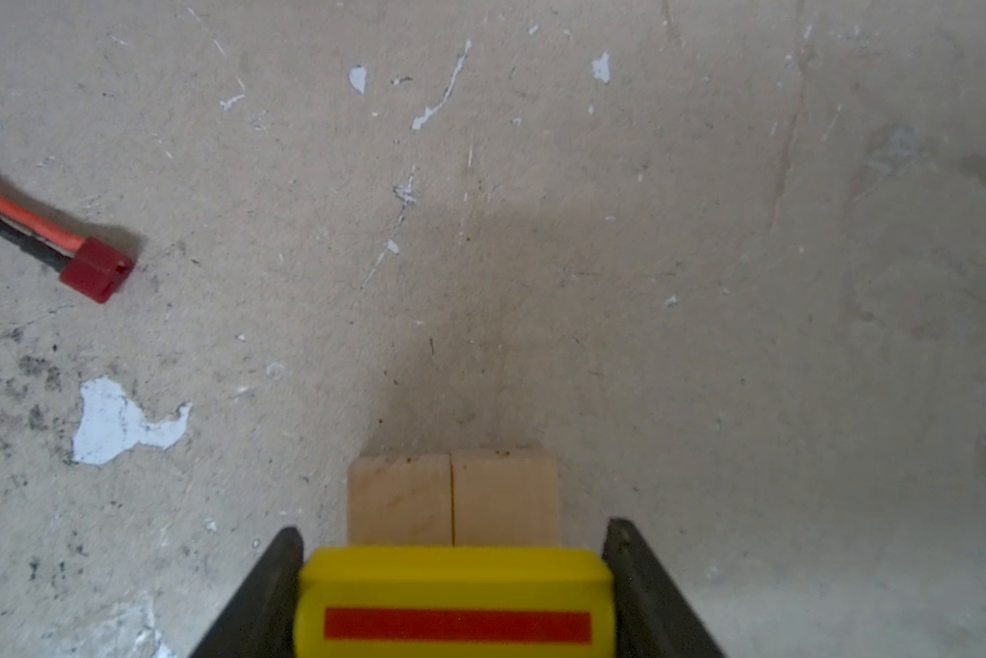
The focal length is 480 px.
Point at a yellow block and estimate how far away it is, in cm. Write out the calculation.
Pixel: (404, 608)
Edges: (294, 629), (614, 629)
Size in the image = 614 - 294 = 320 px
Real size ≈ 4.6 cm
Distance = focal length * real size / size in the image = 480 * 4.6 / 320 = 6.9 cm
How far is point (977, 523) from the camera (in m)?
0.126
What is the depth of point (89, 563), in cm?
12.2
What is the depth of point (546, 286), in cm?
13.2
